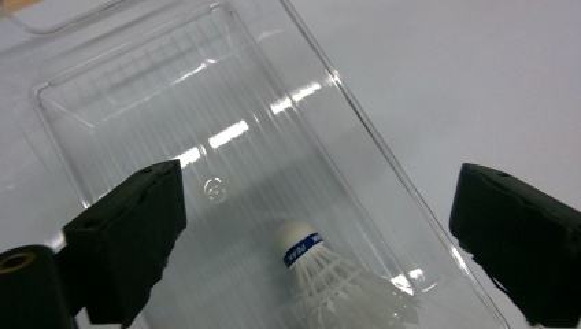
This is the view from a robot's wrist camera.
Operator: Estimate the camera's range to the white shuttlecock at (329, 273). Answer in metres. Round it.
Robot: 0.16 metres
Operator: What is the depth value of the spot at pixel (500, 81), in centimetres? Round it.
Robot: 22 centimetres
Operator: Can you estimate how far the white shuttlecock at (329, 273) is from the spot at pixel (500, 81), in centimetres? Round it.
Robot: 19 centimetres
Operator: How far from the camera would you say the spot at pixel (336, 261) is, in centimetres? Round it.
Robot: 16 centimetres
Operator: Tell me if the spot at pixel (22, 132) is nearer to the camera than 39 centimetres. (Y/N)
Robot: Y
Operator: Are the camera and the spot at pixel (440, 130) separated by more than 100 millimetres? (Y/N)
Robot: Y
